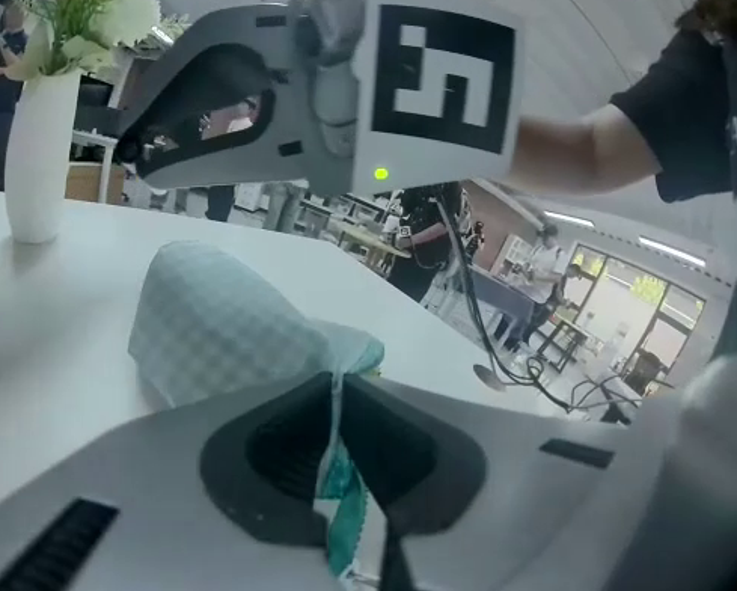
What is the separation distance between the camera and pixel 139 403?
87 millimetres

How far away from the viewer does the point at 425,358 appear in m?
0.30

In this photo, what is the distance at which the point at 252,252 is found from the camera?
348 mm

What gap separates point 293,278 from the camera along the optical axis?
337mm

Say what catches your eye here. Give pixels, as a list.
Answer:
- pale green checked pouch (232,315)

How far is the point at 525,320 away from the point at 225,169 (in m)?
3.29

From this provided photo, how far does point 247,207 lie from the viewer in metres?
3.41

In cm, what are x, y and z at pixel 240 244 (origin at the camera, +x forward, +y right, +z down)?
(35.0, -22.2, -8.5)

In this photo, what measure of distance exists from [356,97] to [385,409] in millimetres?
110

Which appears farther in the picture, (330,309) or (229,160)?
(330,309)

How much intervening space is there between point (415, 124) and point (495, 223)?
5.68m

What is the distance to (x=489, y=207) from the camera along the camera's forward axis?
4657 millimetres

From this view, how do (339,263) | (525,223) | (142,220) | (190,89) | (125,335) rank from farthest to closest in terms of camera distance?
(525,223), (339,263), (142,220), (125,335), (190,89)

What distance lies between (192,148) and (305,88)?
0.212ft

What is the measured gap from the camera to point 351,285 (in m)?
0.43

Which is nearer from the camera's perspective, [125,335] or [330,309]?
[125,335]

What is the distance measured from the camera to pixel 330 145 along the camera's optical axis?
72mm

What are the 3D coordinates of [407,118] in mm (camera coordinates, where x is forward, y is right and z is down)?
(58, 14, -54)
